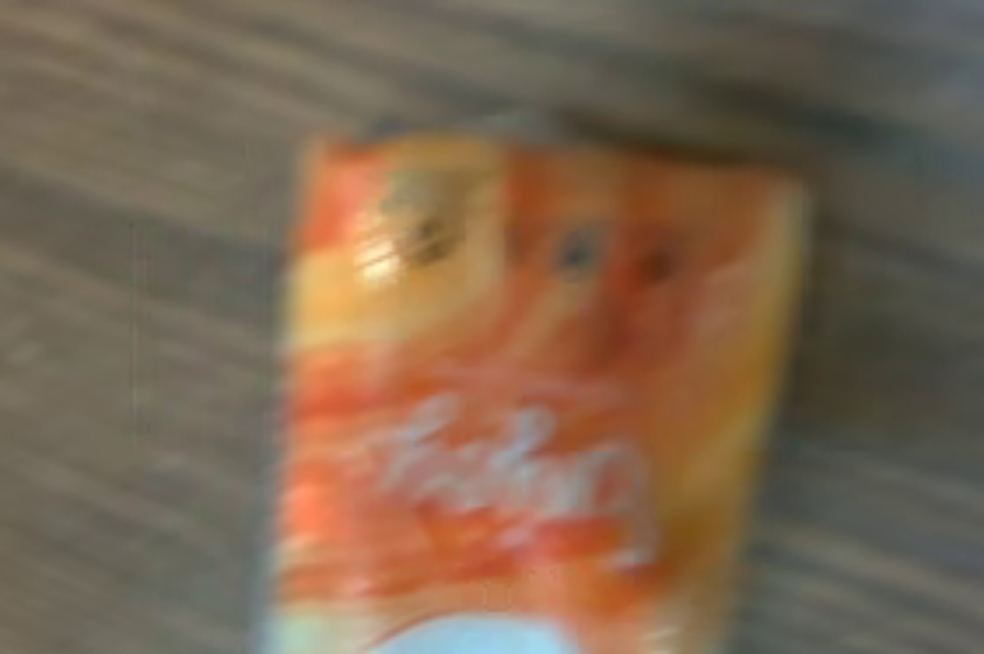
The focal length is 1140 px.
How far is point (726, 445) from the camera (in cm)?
11.8
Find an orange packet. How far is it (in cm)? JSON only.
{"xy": [544, 288], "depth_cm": 11.4}
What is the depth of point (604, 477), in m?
0.118
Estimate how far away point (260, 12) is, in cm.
14.3
